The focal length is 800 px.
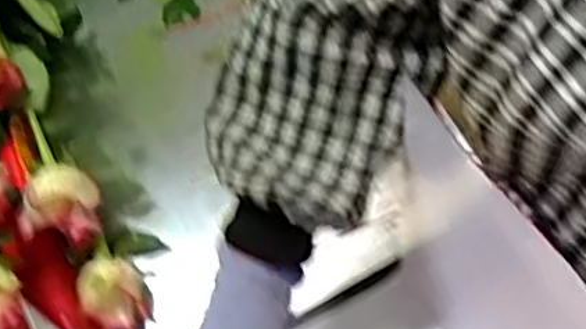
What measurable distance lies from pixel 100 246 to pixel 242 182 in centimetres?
22.1

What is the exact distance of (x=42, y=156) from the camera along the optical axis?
65.3 cm

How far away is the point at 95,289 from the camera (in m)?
0.557

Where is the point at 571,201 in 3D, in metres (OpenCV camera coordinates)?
(0.104, 0.014, 0.305)

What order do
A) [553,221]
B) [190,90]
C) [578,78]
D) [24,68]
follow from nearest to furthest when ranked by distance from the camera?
[578,78]
[553,221]
[24,68]
[190,90]

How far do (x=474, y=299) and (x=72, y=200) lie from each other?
0.283 metres

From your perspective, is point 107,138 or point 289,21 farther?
point 107,138

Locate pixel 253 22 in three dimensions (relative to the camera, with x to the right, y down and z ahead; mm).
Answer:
(-20, -71, 402)

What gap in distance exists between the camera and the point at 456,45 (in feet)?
0.889

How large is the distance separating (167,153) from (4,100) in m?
0.133

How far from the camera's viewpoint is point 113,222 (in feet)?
2.033

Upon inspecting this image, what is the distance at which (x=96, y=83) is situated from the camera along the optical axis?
2.224ft

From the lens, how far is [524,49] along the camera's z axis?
0.844 feet

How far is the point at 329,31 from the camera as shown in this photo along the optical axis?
385mm

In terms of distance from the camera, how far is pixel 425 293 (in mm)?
546

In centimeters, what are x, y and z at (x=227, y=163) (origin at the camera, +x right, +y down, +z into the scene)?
(-3.4, -0.1, 40.8)

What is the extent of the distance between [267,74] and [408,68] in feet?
0.229

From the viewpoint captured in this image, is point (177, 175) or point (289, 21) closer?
point (289, 21)

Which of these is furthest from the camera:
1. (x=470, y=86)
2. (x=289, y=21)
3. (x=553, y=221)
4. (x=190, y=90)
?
(x=190, y=90)

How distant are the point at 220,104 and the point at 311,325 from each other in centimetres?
18.4

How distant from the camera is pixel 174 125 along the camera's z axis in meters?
0.672

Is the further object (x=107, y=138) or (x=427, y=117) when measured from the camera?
(x=107, y=138)
